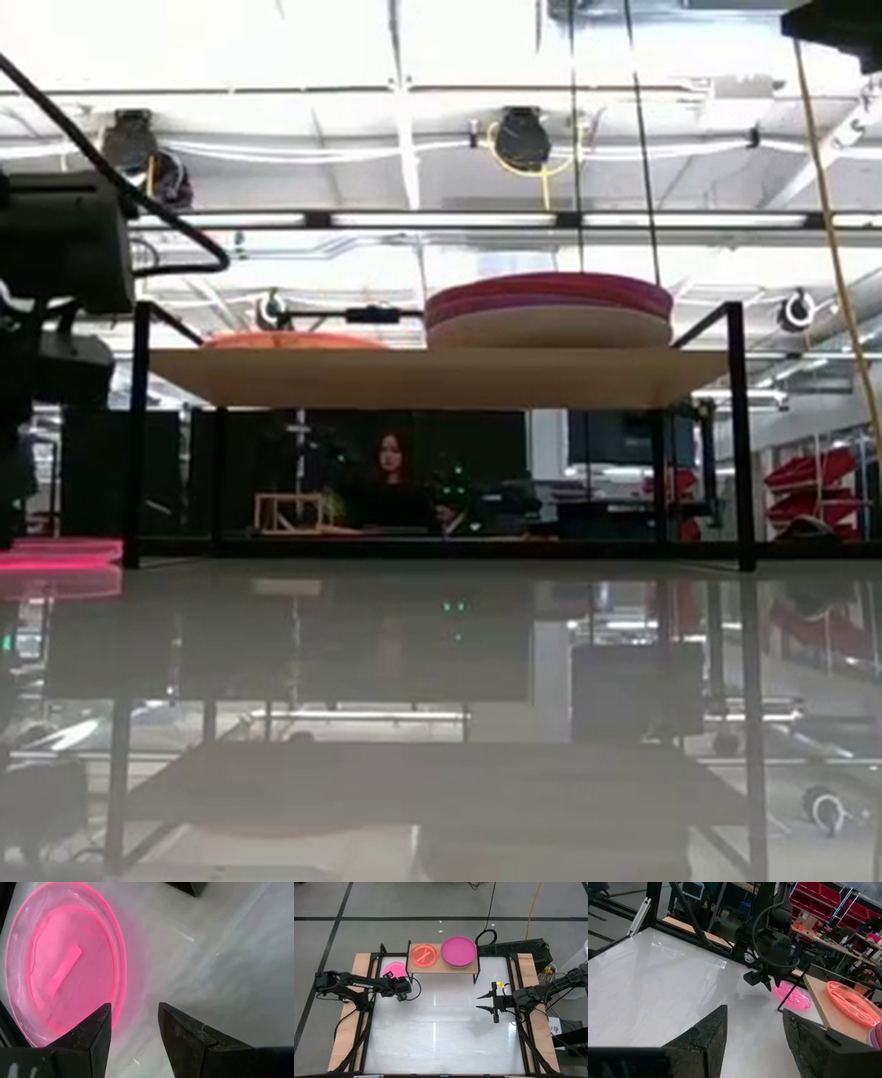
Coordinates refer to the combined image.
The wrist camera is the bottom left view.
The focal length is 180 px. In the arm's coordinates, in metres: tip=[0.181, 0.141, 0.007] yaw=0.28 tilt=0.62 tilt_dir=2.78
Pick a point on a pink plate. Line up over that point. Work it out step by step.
Pink plate: pixel (63, 963)
Spot straight below the gripper: (147, 1009)
Error right in the picture ≈ -0.090 m
Error up in the picture ≈ 0.037 m
Picture right, in the arm's axes = (cos(yaw), sin(yaw)) = (cos(0.28), sin(0.28)) = (0.961, 0.276)
Picture up, in the arm's axes = (-sin(yaw), cos(yaw)) = (-0.276, 0.961)
Move = error right · picture right + error up · picture up = -0.090 · (0.961, 0.276) + 0.037 · (-0.276, 0.961) = (-0.097, 0.011) m
Target = tip + move = (0.181, 0.141) + (-0.097, 0.011) = (0.084, 0.152) m
Length of the move = √((-0.097)² + 0.011²) = 0.098 m
Already lined up (within 0.02 m)? 0.098 ≥ 0.02, so no
